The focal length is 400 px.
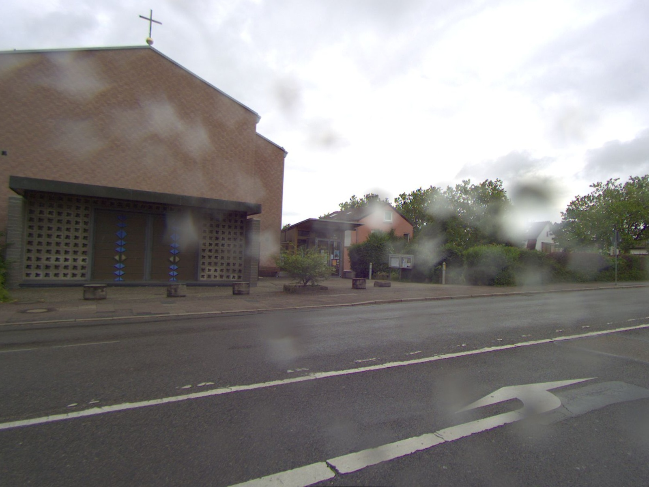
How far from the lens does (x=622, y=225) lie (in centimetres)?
4544

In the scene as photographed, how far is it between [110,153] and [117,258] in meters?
6.22

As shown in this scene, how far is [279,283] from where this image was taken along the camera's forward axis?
1988cm

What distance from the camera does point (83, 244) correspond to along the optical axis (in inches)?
693

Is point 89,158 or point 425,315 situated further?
point 89,158

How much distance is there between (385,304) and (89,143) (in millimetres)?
17397

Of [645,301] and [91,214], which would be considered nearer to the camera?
[645,301]

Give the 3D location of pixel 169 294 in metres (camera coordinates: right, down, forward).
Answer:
(-5.03, 1.58, 13.35)

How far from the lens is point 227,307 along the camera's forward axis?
1134 cm

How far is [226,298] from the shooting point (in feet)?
42.4

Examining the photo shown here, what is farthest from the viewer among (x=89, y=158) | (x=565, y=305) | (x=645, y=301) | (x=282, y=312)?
(x=89, y=158)

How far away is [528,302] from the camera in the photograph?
12261 mm

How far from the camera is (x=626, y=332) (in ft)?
23.7

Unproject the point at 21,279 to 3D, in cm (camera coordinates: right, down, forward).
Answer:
(-1177, 136, 1635)

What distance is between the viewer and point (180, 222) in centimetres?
1953

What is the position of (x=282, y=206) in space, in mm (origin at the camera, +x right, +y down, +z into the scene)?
(-2962, -2543, 28665)

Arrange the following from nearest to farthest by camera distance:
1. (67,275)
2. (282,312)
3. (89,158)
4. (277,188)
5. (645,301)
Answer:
(282,312), (645,301), (67,275), (89,158), (277,188)

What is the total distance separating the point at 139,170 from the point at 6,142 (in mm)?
5429

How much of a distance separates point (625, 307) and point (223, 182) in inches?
800

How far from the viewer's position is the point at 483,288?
1728 cm

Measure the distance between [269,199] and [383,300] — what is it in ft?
54.5

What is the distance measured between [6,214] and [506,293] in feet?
63.0

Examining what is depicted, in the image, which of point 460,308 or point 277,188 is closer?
point 460,308
